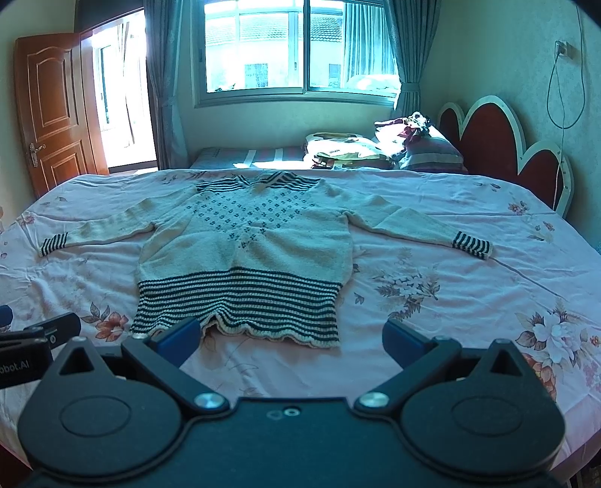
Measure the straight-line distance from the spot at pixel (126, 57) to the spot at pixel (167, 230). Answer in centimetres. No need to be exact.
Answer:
Looks like 410 centimetres.
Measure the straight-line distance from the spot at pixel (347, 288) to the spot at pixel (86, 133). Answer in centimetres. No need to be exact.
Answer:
Looks like 282 centimetres.
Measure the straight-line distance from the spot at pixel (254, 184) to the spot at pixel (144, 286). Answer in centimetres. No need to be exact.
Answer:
Looks like 40 centimetres.
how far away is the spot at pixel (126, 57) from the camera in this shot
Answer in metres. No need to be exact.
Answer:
Its depth is about 2.67 metres.
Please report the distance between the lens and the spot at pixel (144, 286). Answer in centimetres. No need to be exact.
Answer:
I'd say 39 centimetres.
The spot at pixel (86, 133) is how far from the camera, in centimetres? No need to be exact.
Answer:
I'd say 192 centimetres.
